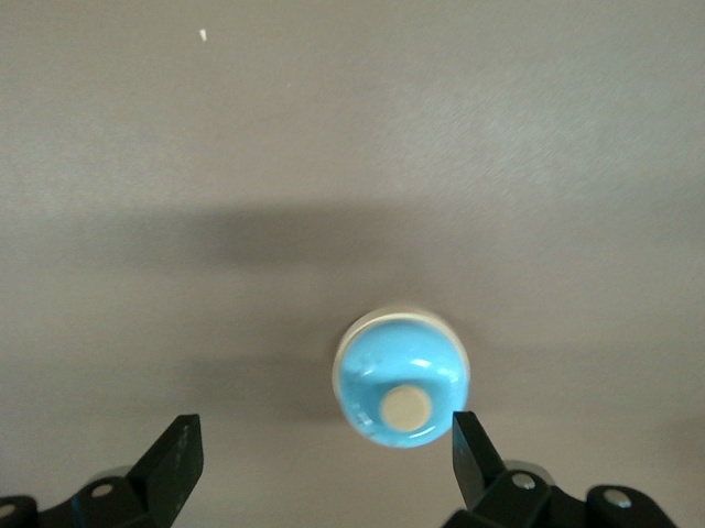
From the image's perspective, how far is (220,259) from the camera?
212 millimetres

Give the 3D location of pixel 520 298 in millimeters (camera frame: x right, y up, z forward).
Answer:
(79, -16, 203)

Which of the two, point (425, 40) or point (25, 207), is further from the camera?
point (25, 207)

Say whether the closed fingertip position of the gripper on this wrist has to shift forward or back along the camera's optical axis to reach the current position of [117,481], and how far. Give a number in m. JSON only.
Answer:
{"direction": "back", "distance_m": 0.056}

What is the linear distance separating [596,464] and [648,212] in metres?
0.128

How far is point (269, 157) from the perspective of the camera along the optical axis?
20.1cm

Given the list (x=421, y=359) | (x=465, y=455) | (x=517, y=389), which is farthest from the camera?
(x=517, y=389)

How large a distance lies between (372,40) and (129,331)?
0.189 m

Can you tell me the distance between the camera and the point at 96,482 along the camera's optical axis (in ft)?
0.342

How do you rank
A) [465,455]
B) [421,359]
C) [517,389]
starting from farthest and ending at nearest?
1. [517,389]
2. [421,359]
3. [465,455]

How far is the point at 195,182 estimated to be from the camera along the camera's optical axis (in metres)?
0.207

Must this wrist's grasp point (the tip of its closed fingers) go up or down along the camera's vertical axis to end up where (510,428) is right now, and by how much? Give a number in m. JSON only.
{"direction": "down", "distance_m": 0.023}

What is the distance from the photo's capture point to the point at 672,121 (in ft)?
0.603

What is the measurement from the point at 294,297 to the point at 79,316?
11.7cm

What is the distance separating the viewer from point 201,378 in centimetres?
22.5

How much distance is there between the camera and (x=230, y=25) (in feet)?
0.631

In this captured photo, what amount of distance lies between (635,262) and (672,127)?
6.1 centimetres

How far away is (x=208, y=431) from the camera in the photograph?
0.755ft

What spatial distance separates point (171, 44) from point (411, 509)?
0.264 metres

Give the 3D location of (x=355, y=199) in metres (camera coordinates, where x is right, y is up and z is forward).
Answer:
(0.000, 0.031, 0.202)

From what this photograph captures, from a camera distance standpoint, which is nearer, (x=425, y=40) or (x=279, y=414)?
(x=425, y=40)

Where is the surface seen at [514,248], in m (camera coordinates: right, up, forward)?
(0.075, 0.008, 0.199)

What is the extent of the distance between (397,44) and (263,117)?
6.8cm

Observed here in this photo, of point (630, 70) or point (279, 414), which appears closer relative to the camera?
point (630, 70)

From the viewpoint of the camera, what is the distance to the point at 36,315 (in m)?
0.227

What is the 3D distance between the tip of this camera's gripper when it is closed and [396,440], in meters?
0.037

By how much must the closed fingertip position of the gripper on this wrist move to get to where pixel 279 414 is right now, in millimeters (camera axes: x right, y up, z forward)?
(-29, -19, 61)
